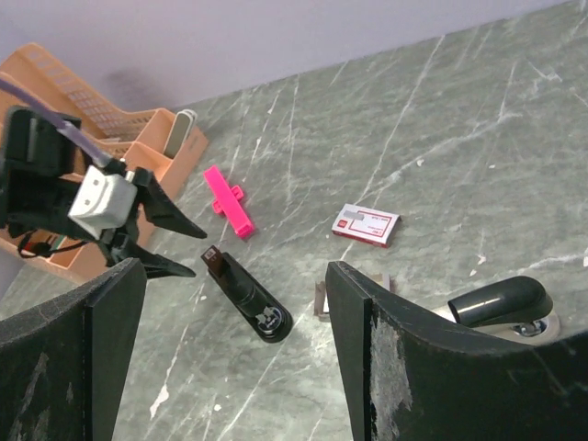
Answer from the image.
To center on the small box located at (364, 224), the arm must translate right.
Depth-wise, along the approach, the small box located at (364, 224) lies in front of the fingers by 202 millimetres.
